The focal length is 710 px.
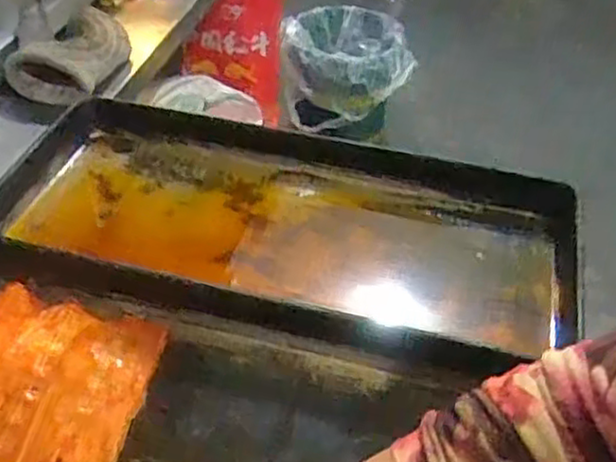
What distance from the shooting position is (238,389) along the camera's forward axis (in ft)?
1.843

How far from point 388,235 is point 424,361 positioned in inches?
10.17

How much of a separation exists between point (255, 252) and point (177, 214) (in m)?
0.108

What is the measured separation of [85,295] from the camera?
1.985ft

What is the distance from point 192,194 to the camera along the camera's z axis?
2.654 ft

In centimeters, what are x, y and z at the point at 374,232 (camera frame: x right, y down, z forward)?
(7.5, 0.2, 80.4)

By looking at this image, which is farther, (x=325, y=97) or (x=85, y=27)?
(x=325, y=97)

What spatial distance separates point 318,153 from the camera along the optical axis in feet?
2.798

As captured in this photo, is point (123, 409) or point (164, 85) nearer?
point (123, 409)

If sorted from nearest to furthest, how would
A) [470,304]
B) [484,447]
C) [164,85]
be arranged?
1. [484,447]
2. [470,304]
3. [164,85]

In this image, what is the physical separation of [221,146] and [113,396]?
0.383 meters

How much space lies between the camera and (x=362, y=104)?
1950 millimetres

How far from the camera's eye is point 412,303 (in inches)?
28.15

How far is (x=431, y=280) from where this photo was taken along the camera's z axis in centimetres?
73.5

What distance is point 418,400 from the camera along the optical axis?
21.65 inches

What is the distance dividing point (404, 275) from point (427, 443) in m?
0.415

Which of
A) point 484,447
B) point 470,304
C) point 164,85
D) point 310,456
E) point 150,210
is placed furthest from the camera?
point 164,85

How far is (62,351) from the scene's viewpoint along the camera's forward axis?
0.573m

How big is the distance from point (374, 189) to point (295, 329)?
0.293m

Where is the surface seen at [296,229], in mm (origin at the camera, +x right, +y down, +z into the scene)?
(-12, -2, 784)

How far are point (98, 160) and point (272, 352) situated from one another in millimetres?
401

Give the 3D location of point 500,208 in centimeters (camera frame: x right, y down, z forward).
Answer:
(21.7, -2.5, 80.2)

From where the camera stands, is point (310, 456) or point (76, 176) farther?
point (76, 176)
